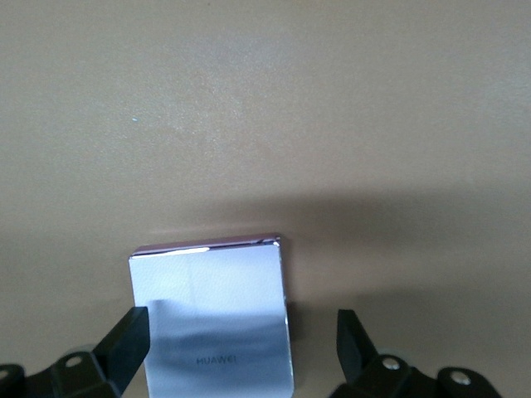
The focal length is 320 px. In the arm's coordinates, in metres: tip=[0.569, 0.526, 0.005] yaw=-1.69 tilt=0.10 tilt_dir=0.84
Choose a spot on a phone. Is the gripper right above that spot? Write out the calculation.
Phone: at (211, 323)
Spot straight below the gripper: (246, 317)
Offset right in the picture ≈ -0.016 m
Offset up in the picture ≈ -0.001 m
Picture right, in the arm's axes = (cos(yaw), sin(yaw)) = (cos(-1.69), sin(-1.69)) = (-0.119, -0.993)
Picture up, in the arm's axes = (-sin(yaw), cos(yaw)) = (0.993, -0.119)
Move = offset right × picture right + offset up × picture up = -0.016 × (-0.119, -0.993) + (-0.001) × (0.993, -0.119) = (0.001, 0.016) m
New position = tip + move = (0.569, 0.526) + (0.001, 0.016) = (0.570, 0.542) m
Distance to move = √(0.001² + 0.016²) = 0.016 m
Lined up (within 0.02 m)? 0.016 < 0.02, so yes
